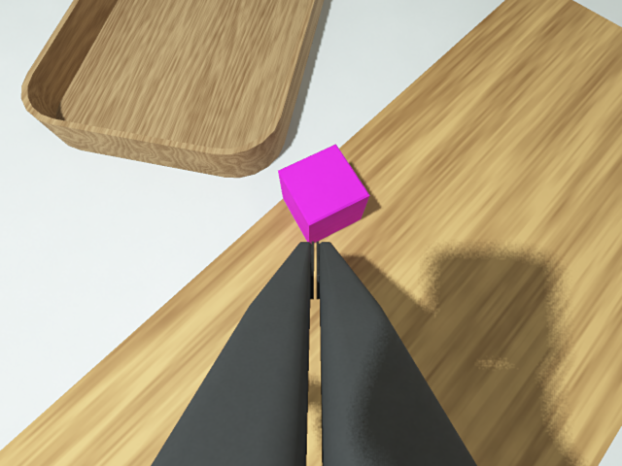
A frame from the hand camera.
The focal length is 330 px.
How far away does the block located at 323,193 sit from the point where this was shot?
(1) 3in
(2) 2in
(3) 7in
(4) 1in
3
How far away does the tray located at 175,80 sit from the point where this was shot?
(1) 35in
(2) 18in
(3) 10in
3
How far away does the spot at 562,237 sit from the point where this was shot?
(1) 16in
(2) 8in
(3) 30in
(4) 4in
2
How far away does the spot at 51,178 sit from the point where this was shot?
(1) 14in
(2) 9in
2
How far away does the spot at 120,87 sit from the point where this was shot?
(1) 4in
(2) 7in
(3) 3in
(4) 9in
4
